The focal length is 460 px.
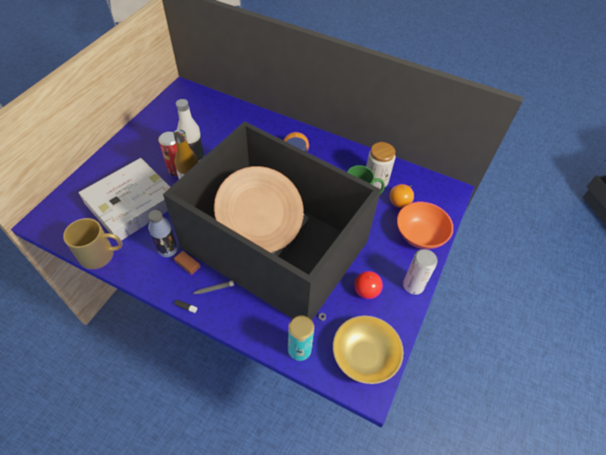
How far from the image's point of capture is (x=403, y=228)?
126.3cm

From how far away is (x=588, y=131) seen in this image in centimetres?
244.0

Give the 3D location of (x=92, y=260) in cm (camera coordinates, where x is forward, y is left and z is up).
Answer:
(114.3, 52.3, -8.2)

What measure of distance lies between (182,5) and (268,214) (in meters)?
0.74

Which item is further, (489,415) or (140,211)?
(489,415)

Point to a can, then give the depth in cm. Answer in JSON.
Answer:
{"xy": [420, 271], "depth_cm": 107.3}

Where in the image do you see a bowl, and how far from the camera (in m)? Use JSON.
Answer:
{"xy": [424, 225], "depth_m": 1.284}

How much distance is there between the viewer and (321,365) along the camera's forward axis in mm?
1048

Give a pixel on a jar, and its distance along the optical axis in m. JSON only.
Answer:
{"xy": [381, 161], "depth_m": 1.268}

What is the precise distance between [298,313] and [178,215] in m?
0.36

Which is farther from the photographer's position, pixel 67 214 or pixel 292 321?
pixel 67 214

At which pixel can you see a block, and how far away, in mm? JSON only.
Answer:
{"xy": [187, 262], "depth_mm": 1172}

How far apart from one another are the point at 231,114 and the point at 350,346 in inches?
34.33

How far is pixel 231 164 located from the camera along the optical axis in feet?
3.98

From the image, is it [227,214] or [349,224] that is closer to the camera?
[349,224]

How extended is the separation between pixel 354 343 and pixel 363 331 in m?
0.04

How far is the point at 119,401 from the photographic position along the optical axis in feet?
5.14

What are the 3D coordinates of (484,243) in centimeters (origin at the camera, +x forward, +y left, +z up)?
(199.9, -78.6, -6.7)

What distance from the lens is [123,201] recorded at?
1.24 meters

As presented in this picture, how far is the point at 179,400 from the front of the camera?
157.7 cm

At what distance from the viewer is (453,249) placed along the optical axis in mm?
1976
